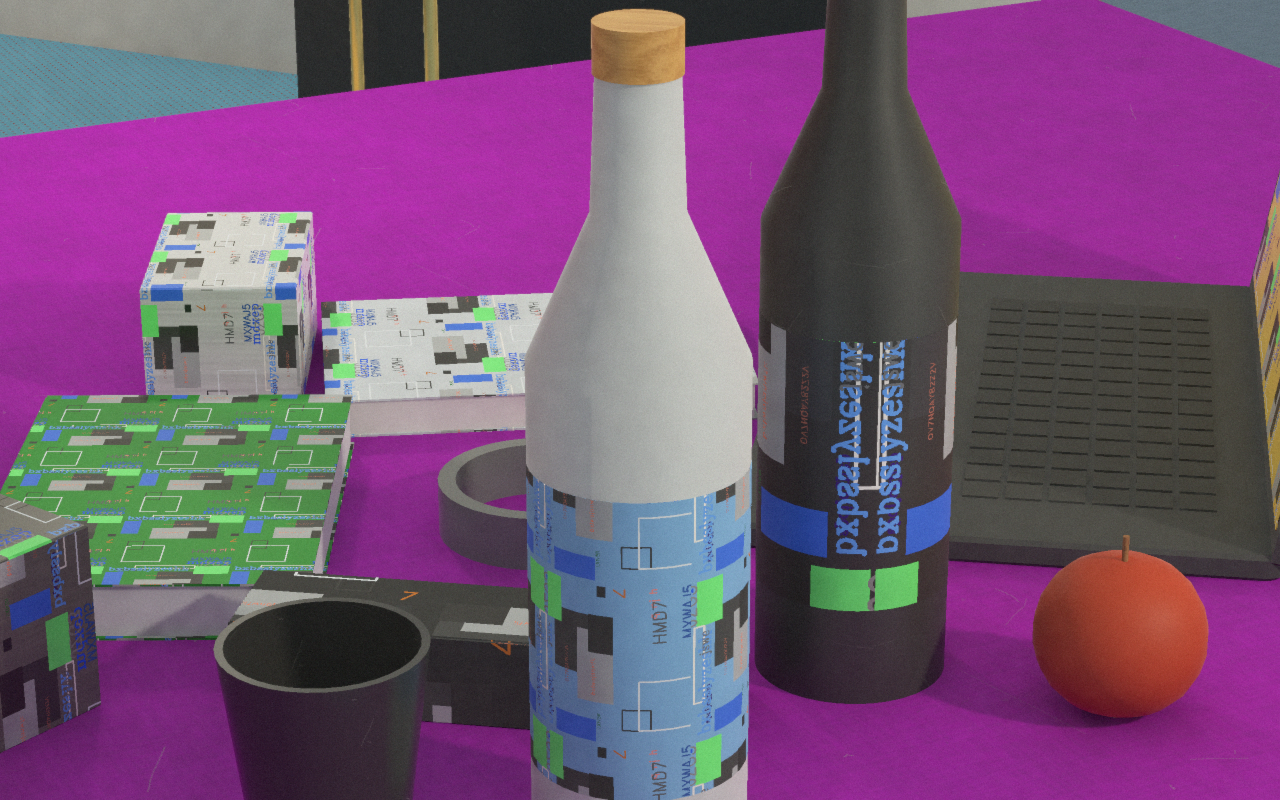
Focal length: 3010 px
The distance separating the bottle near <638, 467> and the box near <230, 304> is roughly 0.51 m.
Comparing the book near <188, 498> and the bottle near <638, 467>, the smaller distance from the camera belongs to the bottle.
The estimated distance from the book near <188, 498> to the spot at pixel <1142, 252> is 0.62 m.
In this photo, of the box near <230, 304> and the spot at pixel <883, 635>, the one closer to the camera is the spot at pixel <883, 635>.
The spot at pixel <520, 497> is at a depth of 1.36 m.
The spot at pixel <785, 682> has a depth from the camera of 1.18 m.
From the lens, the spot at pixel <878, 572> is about 1.15 m away.
